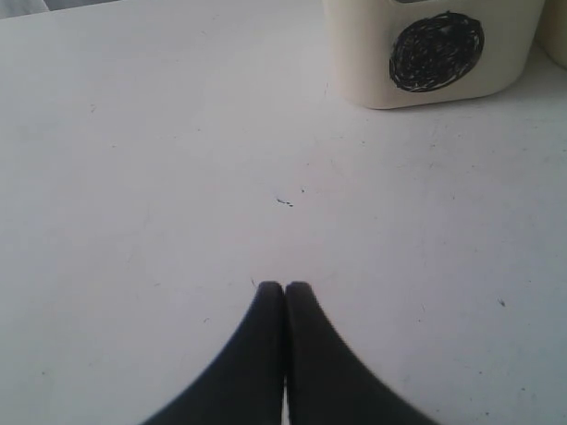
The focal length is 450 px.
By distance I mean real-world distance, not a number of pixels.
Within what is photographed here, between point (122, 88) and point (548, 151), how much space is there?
0.390 meters

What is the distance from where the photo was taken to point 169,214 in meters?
0.328

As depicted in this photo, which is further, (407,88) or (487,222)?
(407,88)

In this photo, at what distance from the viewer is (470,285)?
25.5cm

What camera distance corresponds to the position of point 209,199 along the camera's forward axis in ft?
1.095

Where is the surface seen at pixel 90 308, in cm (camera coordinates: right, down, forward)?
(-11.8, 5.8, 28.0)

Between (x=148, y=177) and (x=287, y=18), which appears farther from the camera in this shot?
(x=287, y=18)

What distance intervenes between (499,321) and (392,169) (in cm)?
12.8

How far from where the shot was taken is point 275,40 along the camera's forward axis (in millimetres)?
493

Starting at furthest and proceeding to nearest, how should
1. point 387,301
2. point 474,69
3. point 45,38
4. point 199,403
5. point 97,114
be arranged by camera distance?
point 45,38 > point 97,114 > point 474,69 > point 387,301 > point 199,403

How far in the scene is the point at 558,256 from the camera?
0.857ft

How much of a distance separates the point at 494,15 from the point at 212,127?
23.1 cm

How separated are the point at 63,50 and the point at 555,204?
1.807 ft

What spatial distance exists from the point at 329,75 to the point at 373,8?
12.5 cm

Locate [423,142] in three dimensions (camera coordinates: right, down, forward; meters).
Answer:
(0.105, -0.053, 0.343)

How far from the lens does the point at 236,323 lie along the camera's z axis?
0.259 metres

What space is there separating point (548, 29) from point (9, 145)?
1.581 ft

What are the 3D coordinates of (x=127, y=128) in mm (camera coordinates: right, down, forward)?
(-143, -77, 414)

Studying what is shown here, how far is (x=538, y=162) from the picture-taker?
31.2 cm

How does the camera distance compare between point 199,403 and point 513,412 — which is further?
point 513,412

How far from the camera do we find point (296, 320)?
9.5 centimetres

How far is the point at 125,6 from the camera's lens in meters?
0.628

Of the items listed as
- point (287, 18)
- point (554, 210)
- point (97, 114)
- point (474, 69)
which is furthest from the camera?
point (287, 18)
